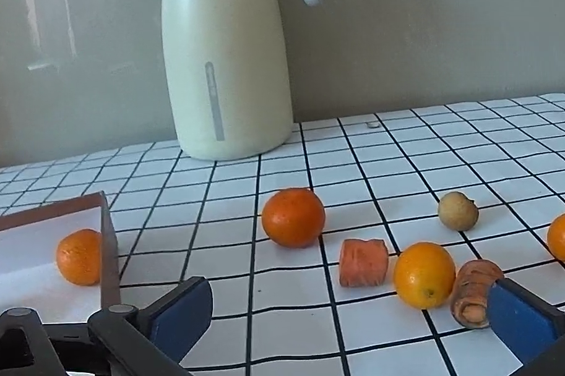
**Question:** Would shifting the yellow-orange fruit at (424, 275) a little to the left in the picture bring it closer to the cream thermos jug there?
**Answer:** Yes.

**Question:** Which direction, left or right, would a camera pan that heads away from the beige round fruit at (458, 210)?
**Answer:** Left.

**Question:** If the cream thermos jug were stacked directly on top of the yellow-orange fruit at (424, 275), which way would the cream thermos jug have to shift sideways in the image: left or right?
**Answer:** Right.

